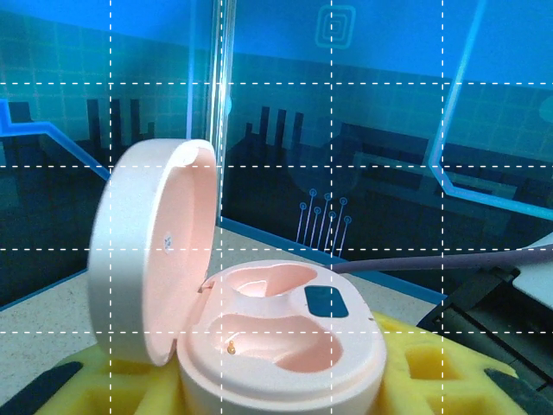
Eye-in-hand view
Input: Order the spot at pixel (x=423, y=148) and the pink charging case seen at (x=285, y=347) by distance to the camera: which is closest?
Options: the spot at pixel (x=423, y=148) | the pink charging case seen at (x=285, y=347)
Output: the pink charging case seen at (x=285, y=347)
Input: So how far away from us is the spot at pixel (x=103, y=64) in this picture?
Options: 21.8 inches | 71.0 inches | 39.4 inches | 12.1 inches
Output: 21.8 inches
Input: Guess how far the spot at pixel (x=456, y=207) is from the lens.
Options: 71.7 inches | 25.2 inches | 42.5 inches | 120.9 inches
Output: 25.2 inches
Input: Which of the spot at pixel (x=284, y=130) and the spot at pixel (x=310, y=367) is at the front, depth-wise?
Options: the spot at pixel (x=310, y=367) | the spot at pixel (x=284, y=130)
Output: the spot at pixel (x=310, y=367)
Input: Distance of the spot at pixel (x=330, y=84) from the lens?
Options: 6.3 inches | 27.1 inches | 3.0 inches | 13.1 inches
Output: 27.1 inches
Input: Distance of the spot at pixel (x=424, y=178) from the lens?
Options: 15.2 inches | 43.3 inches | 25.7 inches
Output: 25.7 inches
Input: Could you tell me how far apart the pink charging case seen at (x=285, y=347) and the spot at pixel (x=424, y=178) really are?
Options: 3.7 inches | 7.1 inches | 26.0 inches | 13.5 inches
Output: 26.0 inches
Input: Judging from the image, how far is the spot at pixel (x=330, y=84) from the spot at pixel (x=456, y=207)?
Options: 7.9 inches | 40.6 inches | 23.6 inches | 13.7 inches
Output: 13.7 inches
